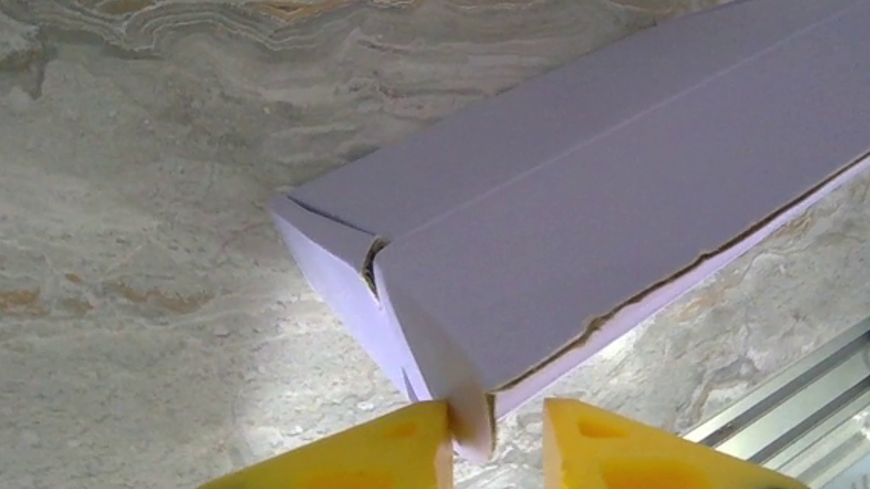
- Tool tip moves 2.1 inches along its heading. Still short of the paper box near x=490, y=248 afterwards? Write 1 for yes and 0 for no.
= 0
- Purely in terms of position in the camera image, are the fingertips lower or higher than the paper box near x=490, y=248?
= lower
